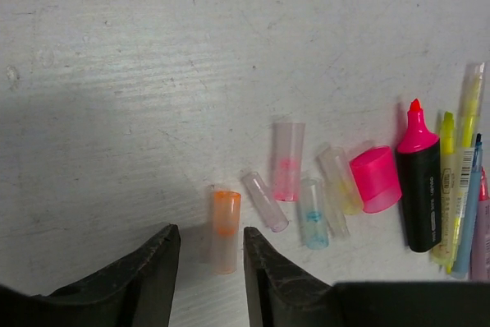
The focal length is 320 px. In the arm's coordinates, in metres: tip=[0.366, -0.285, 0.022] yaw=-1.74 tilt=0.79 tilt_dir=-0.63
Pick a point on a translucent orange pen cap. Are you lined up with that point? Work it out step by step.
Translucent orange pen cap: at (226, 200)
Where the gripper would land if lowered vertically: (202, 228)
Gap right in the picture ~ 0.011 m
Gap up in the picture ~ 0.014 m
Picture right, in the arm's axes = (cos(yaw), sin(yaw)) = (cos(-1.74), sin(-1.74)) = (-0.168, -0.986)
Picture up, in the arm's axes = (-sin(yaw), cos(yaw)) = (0.986, -0.168)
Move = gap right * picture right + gap up * picture up = 0.011 * (-0.168, -0.986) + 0.014 * (0.986, -0.168) = (0.012, -0.013) m
Target = tip + move = (0.366, -0.285) + (0.012, -0.013) = (0.378, -0.298) m
Distance to move = sqrt(0.012**2 + (-0.013)**2) = 0.018 m
Lined up (within 0.02 m)? 0.018 < 0.02, so yes
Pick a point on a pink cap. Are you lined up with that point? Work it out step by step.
Pink cap: at (373, 170)
Where the gripper would land if lowered vertically: (202, 228)
Gap right in the picture ~ 0.094 m
Gap up in the picture ~ 0.026 m
Picture right, in the arm's axes = (cos(yaw), sin(yaw)) = (cos(-1.74), sin(-1.74)) = (-0.168, -0.986)
Picture up, in the arm's axes = (-sin(yaw), cos(yaw)) = (0.986, -0.168)
Move = gap right * picture right + gap up * picture up = 0.094 * (-0.168, -0.986) + 0.026 * (0.986, -0.168) = (0.010, -0.097) m
Target = tip + move = (0.366, -0.285) + (0.010, -0.097) = (0.376, -0.382) m
Distance to move = sqrt(0.010**2 + (-0.097)**2) = 0.098 m
Lined up (within 0.02 m)? 0.098 >= 0.02, so no
